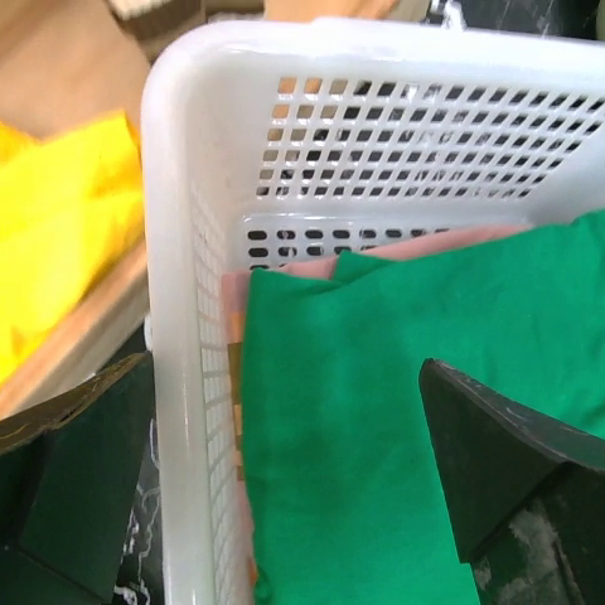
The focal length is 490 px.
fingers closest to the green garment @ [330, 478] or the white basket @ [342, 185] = green garment
